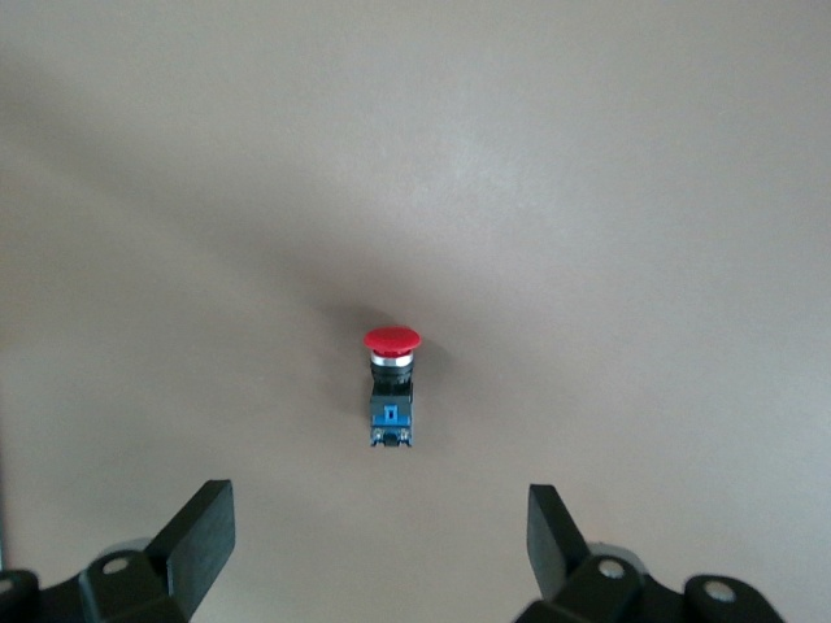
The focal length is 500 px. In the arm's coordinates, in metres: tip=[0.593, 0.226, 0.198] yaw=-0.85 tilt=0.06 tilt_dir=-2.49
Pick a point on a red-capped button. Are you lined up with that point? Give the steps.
Red-capped button: pixel (387, 340)
Where the gripper would land: (400, 359)
Error right in the picture ≈ -0.009 m
Error up in the picture ≈ 0.011 m
Picture right, in the arm's axes = (cos(yaw), sin(yaw)) = (cos(-0.85), sin(-0.85)) = (0.660, -0.751)
Picture up, in the arm's axes = (-sin(yaw), cos(yaw)) = (0.751, 0.660)
Move = error right · picture right + error up · picture up = -0.009 · (0.660, -0.751) + 0.011 · (0.751, 0.660) = (0.002, 0.014) m
New position = tip + move = (0.593, 0.226) + (0.002, 0.014) = (0.595, 0.240) m
Length of the move = √(0.002² + 0.014²) = 0.014 m
Lined up (within 0.02 m)? 0.014 < 0.02, so yes
